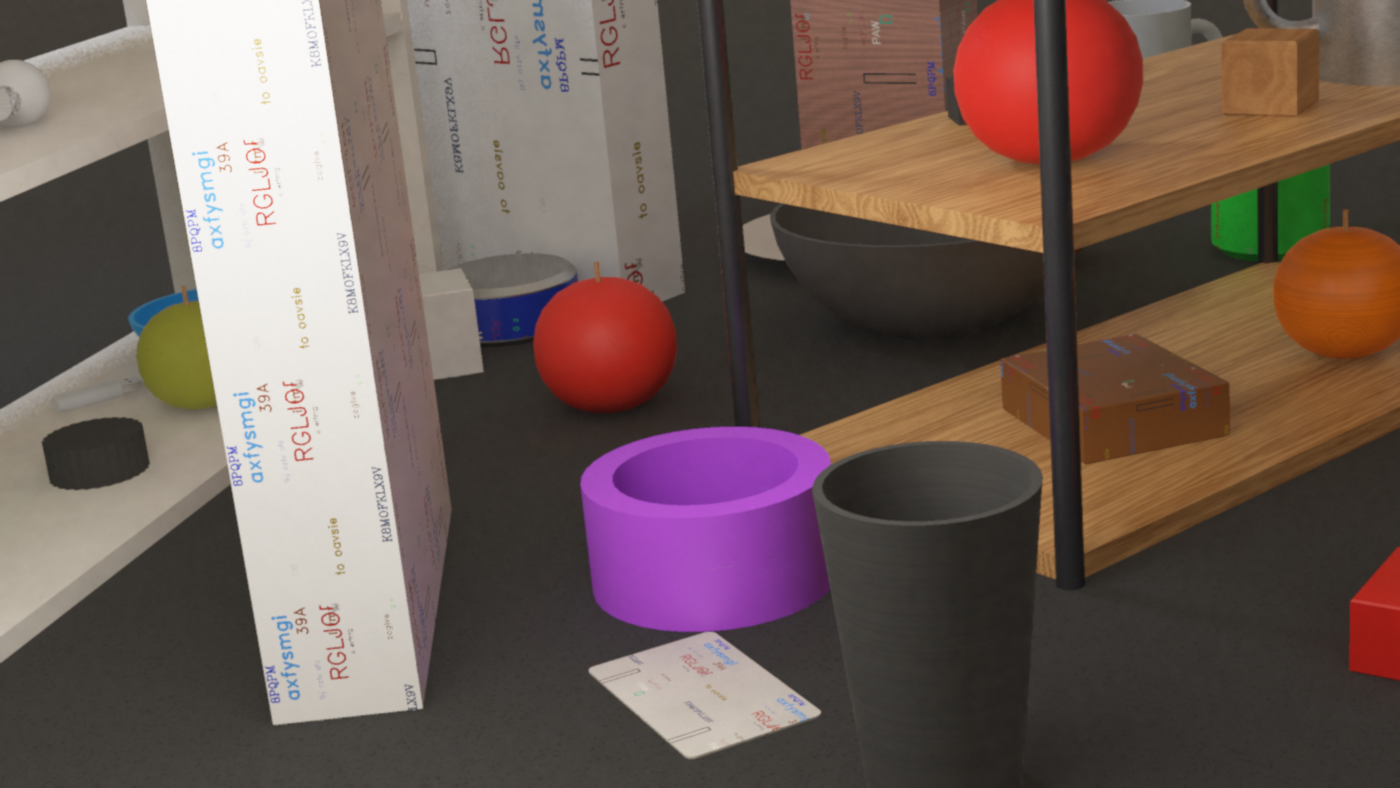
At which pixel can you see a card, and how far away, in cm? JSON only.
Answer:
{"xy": [703, 694], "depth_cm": 75.3}

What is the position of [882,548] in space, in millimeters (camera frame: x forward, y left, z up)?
(613, -54, -46)

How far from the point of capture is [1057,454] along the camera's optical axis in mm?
794

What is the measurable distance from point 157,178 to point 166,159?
0.015m

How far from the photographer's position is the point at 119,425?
1021 millimetres

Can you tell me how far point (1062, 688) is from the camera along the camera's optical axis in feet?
2.407

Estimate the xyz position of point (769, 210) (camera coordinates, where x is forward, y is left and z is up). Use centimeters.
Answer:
(145.1, -4.9, 12.9)

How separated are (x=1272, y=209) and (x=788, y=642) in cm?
51.9

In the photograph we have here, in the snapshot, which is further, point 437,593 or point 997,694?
point 437,593

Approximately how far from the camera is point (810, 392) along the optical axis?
1.068 metres

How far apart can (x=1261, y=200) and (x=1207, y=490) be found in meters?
0.353

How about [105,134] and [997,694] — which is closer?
[997,694]

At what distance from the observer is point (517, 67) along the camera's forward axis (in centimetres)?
122.7

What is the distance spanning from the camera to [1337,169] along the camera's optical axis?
141.6 cm

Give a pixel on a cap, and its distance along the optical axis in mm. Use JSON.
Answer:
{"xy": [95, 453], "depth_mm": 991}

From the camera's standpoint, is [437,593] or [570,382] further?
[570,382]

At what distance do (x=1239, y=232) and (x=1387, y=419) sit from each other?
0.299m

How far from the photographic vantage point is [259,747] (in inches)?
29.39

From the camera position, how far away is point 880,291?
3.577 feet
